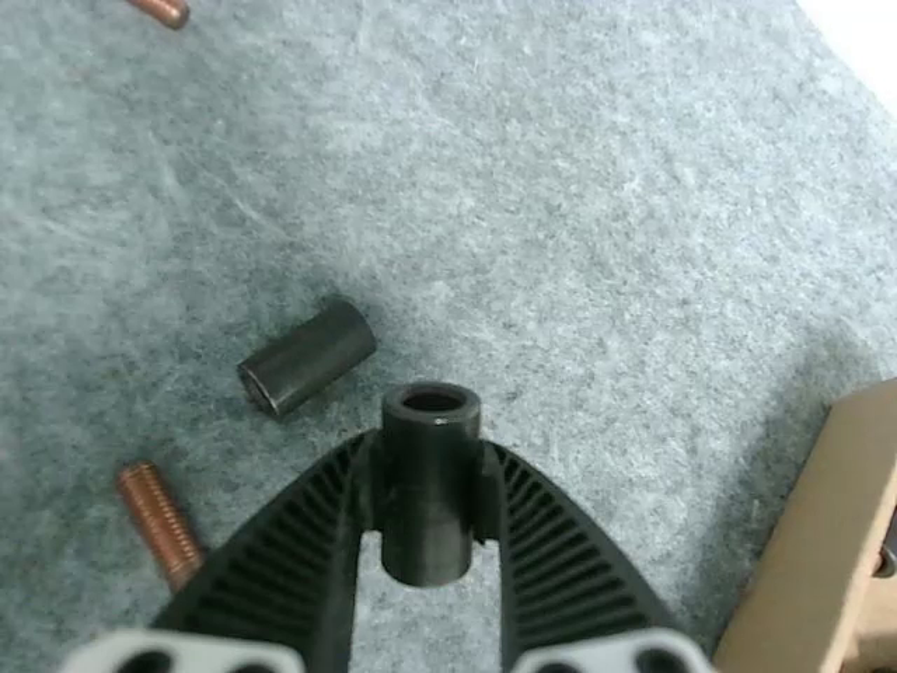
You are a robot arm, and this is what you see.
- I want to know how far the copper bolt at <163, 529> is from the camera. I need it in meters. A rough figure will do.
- 0.15 meters
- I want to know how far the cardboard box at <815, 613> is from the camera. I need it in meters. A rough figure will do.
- 0.17 meters
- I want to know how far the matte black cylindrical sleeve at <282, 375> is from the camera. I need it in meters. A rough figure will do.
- 0.16 meters
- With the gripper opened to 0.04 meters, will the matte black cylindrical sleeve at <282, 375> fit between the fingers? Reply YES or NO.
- YES
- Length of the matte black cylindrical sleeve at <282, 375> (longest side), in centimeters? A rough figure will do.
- 4 centimeters
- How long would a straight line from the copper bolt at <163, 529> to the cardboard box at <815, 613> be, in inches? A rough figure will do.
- 7 inches
